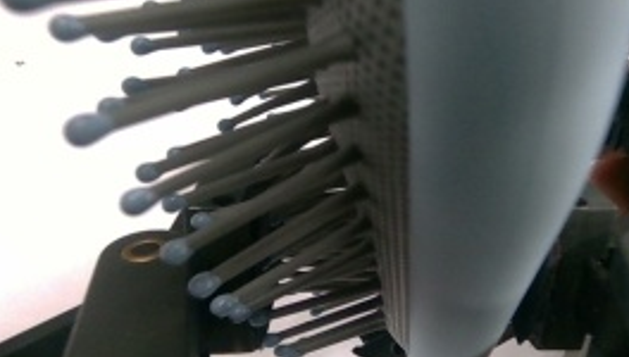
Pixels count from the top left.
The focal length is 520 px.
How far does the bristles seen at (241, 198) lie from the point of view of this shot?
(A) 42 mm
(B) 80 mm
B
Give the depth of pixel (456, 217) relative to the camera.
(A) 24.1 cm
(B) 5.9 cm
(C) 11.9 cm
B
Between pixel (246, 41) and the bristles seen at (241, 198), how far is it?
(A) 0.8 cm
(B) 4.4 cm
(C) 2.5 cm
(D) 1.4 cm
C
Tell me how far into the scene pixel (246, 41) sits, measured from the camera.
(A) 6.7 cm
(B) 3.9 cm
A
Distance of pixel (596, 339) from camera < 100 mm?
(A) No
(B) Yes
B
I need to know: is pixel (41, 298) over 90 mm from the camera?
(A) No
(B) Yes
B
